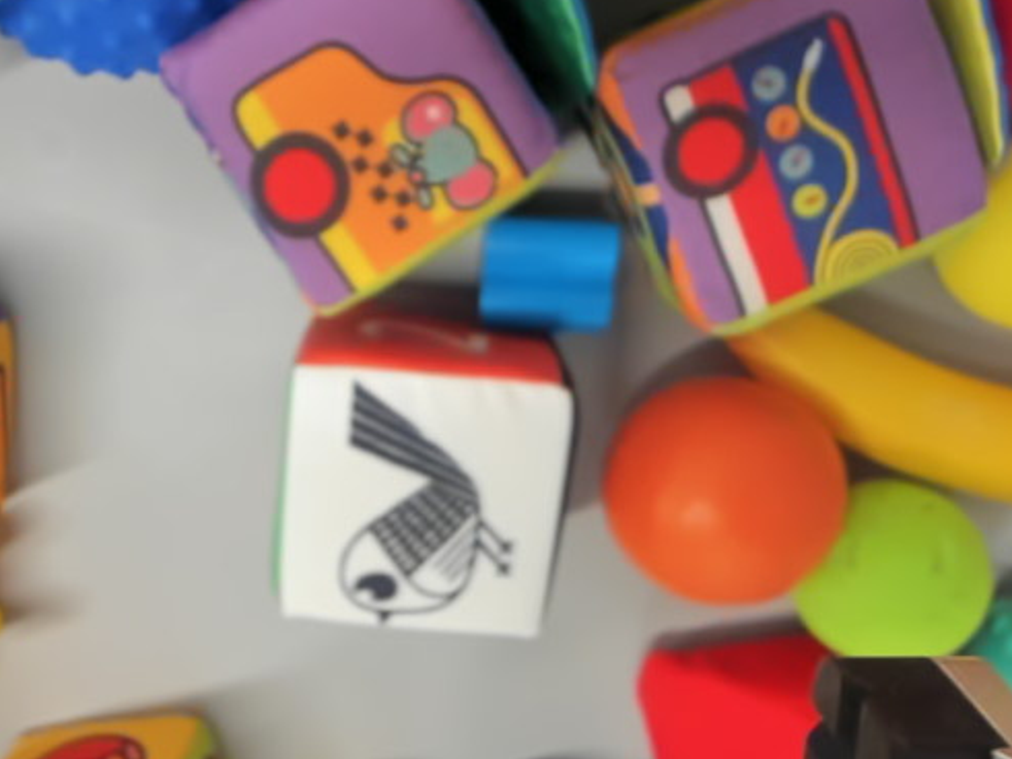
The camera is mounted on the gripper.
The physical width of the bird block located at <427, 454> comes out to 77 mm.
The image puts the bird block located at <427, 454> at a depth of 288 mm.
